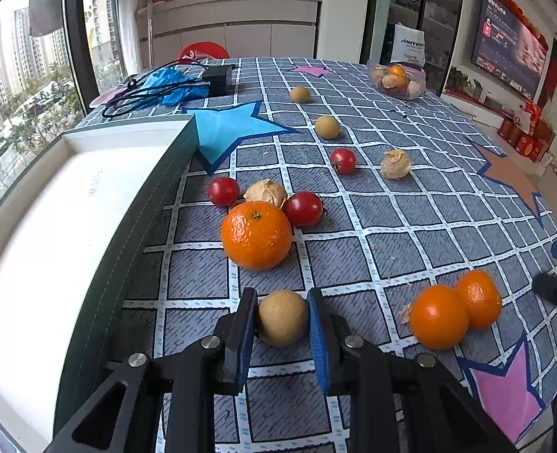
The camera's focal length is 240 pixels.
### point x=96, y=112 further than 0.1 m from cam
yes

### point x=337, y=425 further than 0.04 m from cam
yes

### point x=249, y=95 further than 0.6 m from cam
no

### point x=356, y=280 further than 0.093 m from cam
yes

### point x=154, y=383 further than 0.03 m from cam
yes

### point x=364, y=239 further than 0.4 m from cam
no

